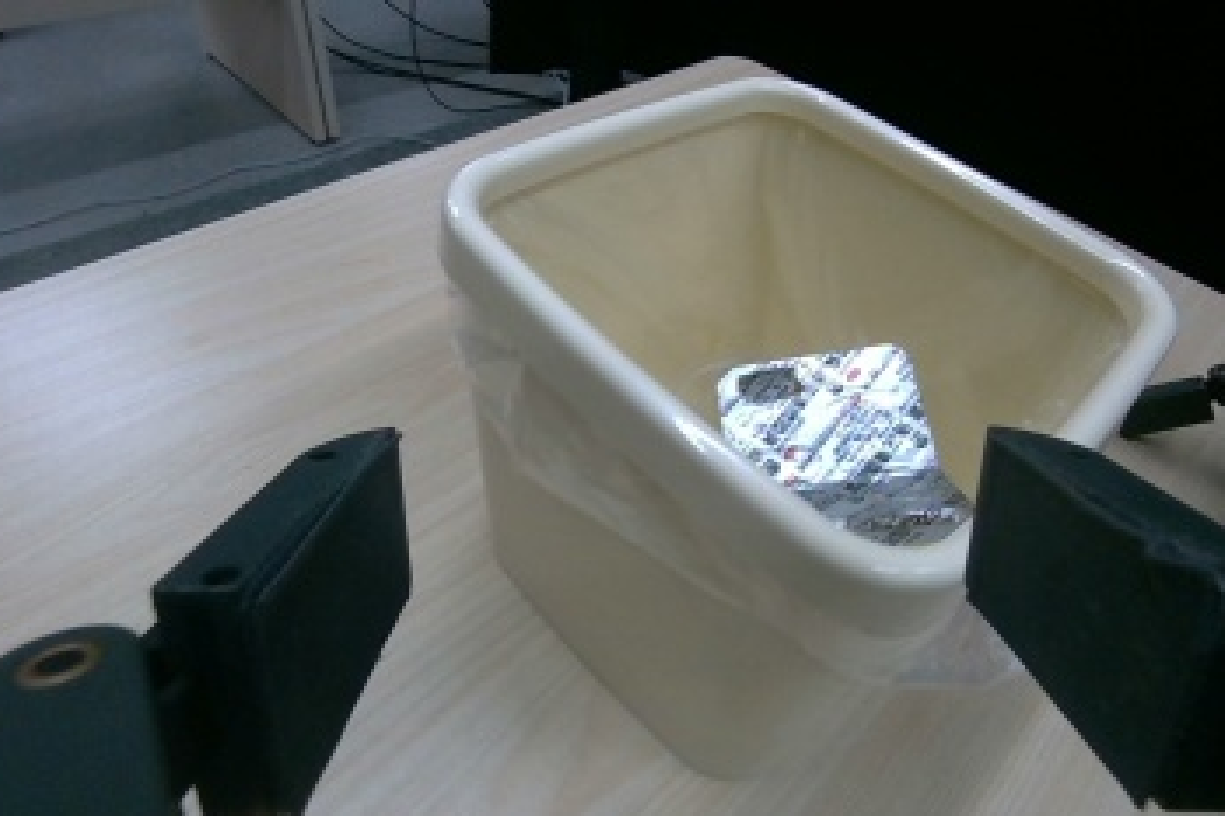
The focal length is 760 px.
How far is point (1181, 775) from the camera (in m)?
0.066
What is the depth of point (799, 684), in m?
0.184
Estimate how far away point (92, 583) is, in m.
0.270
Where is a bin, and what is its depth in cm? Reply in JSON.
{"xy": [729, 229], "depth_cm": 29.3}
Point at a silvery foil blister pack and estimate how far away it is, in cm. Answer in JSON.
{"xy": [820, 411], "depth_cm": 21.9}
